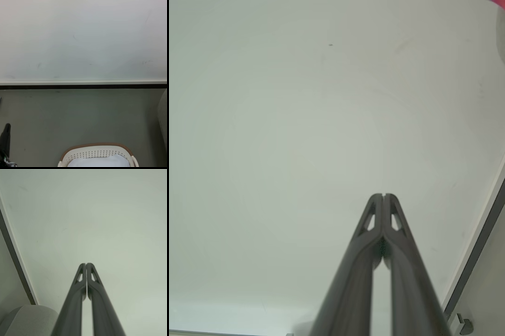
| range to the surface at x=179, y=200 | 79.4 centimetres. |
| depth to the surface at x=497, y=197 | 64.1 centimetres. |
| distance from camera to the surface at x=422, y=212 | 71.2 centimetres. |
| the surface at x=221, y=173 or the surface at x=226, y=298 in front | The surface at x=221, y=173. |
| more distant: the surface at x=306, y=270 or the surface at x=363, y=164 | The surface at x=306, y=270. |
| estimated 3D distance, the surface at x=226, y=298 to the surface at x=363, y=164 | 83.3 centimetres. |
